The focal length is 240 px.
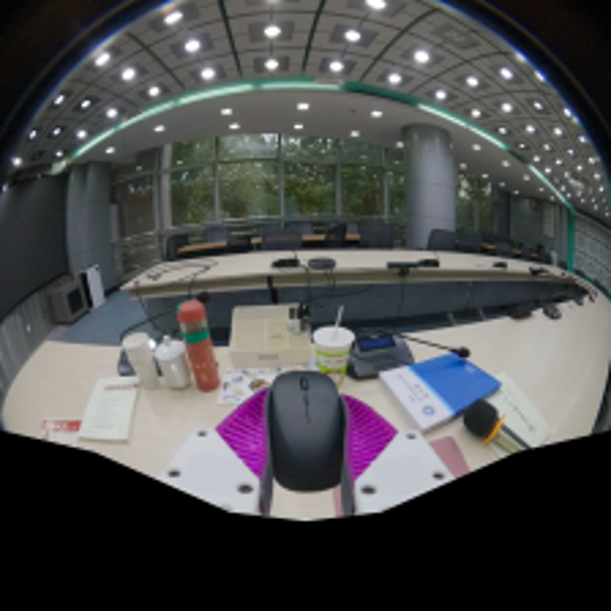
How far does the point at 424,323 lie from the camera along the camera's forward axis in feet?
7.41

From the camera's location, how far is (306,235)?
3952mm

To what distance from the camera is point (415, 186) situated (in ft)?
11.55

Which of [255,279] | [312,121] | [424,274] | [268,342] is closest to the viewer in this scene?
[268,342]

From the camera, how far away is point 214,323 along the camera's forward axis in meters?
1.97

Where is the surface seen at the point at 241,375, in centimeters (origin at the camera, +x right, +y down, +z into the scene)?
(-17.1, 18.7, 60.1)

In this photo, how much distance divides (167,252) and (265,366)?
455.1cm

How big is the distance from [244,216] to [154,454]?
5180 millimetres

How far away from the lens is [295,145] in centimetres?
450.4

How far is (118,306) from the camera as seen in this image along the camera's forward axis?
3239mm

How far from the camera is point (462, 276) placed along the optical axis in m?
1.81

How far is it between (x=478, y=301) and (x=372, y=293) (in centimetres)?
154.4

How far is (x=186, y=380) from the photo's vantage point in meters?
0.54

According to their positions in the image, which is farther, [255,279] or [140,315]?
[140,315]

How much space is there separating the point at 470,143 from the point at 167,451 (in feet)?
19.15

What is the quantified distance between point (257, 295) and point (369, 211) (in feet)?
14.93

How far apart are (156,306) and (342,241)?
2.30 meters

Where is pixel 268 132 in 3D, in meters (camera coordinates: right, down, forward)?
(-0.768, -3.559, 3.933)

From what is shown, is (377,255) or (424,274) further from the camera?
(377,255)

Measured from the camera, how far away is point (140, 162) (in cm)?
366.1

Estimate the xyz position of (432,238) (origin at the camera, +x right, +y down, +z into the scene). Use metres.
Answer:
(1.957, -1.023, 3.230)

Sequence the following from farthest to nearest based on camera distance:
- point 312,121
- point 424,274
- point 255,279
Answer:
point 312,121, point 424,274, point 255,279

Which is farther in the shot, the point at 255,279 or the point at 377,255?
the point at 377,255
